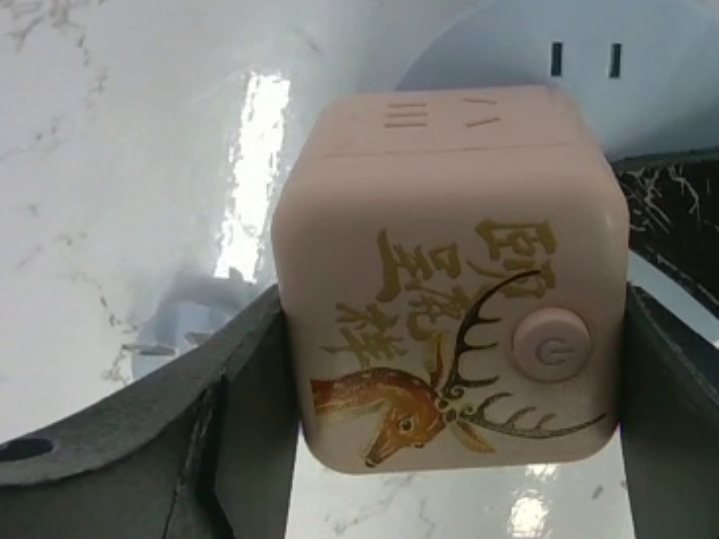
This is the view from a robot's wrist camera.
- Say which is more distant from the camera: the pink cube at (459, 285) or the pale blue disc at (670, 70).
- The pale blue disc is farther.
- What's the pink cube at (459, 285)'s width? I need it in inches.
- It measures about 2.2 in.
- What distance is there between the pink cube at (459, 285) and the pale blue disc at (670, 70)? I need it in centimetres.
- Estimated: 8.0 cm.
